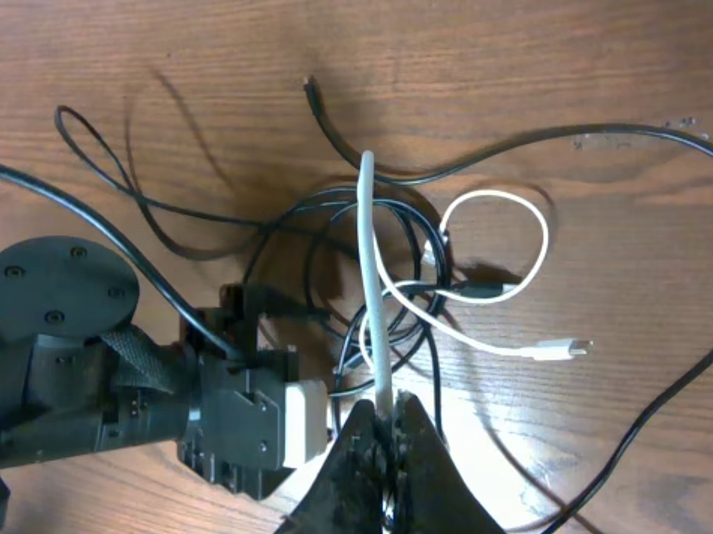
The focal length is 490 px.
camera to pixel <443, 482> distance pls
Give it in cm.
Maybe 6.2 cm.
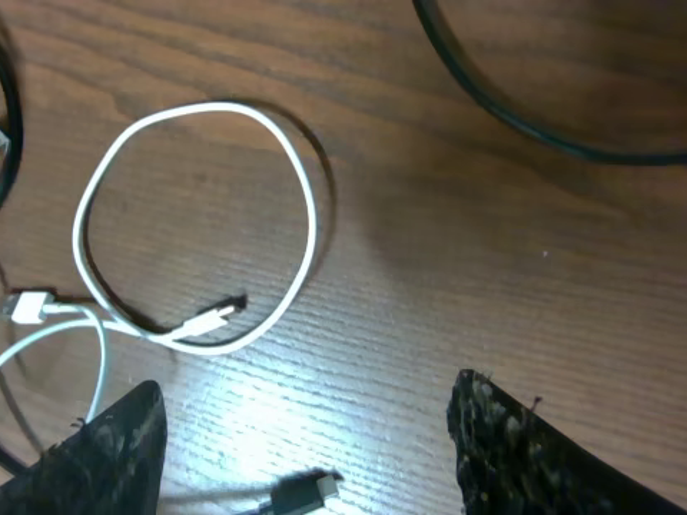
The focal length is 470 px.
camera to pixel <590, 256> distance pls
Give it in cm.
Maybe 17.8 cm.
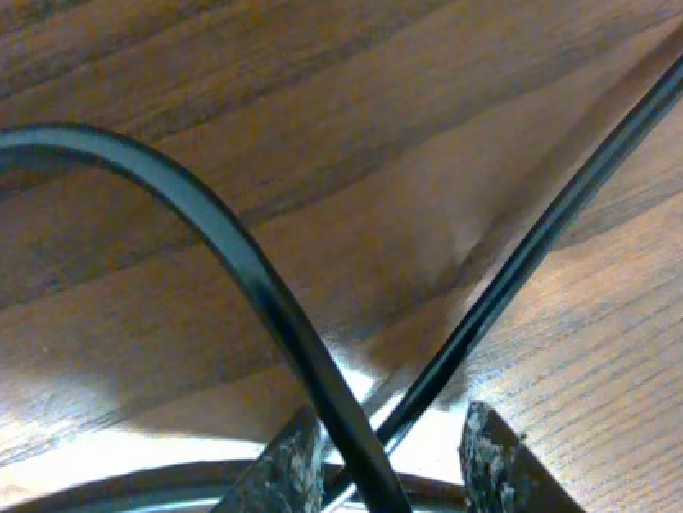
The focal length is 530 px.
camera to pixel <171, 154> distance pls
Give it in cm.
Maybe 7.9 cm.
